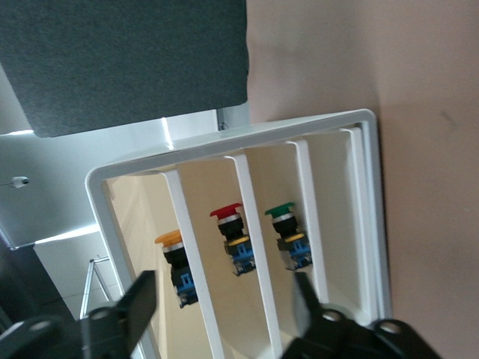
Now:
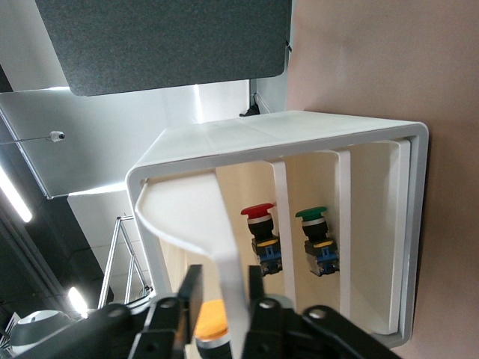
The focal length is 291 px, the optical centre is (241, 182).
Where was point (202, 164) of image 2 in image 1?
[163, 161]
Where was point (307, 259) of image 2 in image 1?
[282, 257]
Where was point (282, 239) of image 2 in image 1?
[252, 237]
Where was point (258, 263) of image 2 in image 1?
[231, 263]
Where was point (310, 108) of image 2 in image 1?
[272, 118]
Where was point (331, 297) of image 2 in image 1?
hidden
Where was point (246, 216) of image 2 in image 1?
[215, 217]
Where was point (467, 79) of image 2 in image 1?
[398, 65]
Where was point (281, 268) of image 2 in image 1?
[254, 266]
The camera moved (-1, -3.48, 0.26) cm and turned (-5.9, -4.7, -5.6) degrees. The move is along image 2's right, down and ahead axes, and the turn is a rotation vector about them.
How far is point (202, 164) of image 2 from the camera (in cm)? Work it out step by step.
In image 1: (163, 161)
Lens distortion: small
Without the rotation = (163, 161) rotated by (5.9, 4.7, 5.6) degrees = (191, 125)
Disparity in y = 125 - 164 = -39 px
Pixels from centre = 125 - 182 = -57 px
Depth = (focal length * move down - pixels from centre * move ahead) / disparity = (291 * (-3.48) - (-57) * 0.26) / (-39) = (-1012.68 - (-14.82)) / (-39) = -997.86 / (-39) = 25.6 cm
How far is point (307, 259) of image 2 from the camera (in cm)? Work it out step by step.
In image 1: (282, 257)
Lens distortion: small
Without the rotation = (282, 257) rotated by (5.9, 4.7, 5.6) degrees = (299, 231)
Disparity in y = 231 - 259 = -28 px
Pixels from centre = 231 - 182 = 49 px
Depth = (focal length * move down - pixels from centre * move ahead) / disparity = (291 * (-3.48) - 49 * 0.26) / (-28) = (-1012.68 - 12.74) / (-28) = -1025.42 / (-28) = 36.6 cm
